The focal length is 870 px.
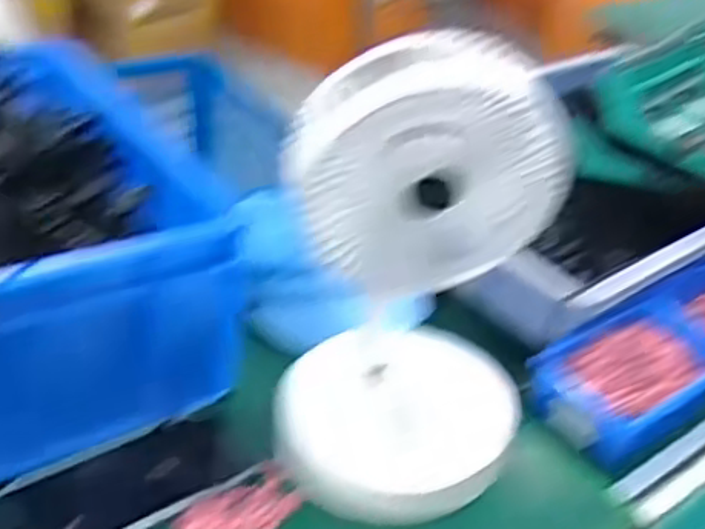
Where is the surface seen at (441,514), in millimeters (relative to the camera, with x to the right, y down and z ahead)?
(58, 163, 566)

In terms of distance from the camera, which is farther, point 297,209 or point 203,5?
point 203,5

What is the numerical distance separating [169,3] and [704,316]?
2085 millimetres

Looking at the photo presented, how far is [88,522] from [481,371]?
28.7 cm

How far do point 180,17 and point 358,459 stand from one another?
217.1cm

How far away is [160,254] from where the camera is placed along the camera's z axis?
0.55 meters

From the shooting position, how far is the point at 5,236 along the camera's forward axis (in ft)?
1.77

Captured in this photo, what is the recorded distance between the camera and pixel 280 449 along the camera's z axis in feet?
1.94

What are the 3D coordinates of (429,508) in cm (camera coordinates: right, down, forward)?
(5.0, 15.9, 56.5)

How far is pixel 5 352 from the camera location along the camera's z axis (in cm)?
52.4

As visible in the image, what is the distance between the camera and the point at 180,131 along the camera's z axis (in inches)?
89.36

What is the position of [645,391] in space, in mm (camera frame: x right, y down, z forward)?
(224, 97, 656)

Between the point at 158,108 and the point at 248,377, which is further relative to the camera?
the point at 158,108

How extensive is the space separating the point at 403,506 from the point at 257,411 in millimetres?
140

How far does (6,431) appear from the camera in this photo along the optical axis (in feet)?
1.78

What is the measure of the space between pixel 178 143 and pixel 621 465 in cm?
182.9

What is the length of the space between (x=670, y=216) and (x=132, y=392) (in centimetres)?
56.6

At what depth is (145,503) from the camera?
22.17 inches

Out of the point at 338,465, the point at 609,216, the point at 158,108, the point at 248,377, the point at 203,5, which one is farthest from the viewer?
the point at 203,5

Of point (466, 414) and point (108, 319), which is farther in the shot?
point (466, 414)

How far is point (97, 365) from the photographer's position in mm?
563

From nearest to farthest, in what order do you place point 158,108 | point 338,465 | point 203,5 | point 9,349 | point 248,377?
point 9,349
point 338,465
point 248,377
point 158,108
point 203,5

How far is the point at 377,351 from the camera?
656 millimetres
